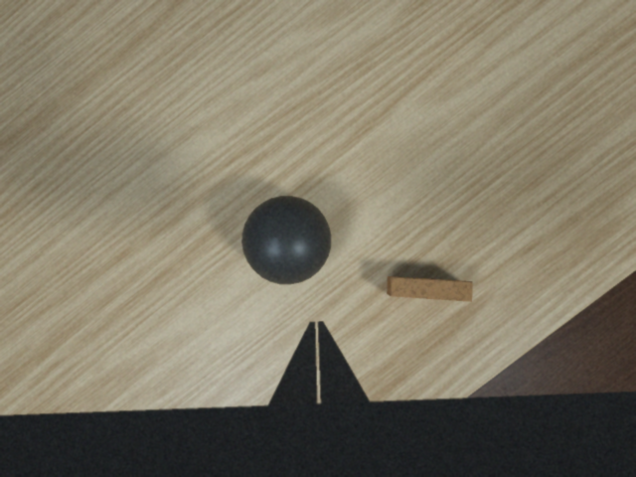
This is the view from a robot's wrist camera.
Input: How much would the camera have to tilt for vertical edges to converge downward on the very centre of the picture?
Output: Around 9°
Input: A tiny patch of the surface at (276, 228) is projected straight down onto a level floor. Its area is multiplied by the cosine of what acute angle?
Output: Around 8°
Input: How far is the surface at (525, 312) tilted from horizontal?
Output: Around 0°
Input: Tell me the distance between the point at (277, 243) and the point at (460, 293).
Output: Around 5 inches
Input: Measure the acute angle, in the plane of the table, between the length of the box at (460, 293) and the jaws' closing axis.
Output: Around 5°
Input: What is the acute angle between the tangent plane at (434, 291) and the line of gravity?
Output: Around 90°
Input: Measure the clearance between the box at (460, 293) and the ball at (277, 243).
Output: Around 2 inches
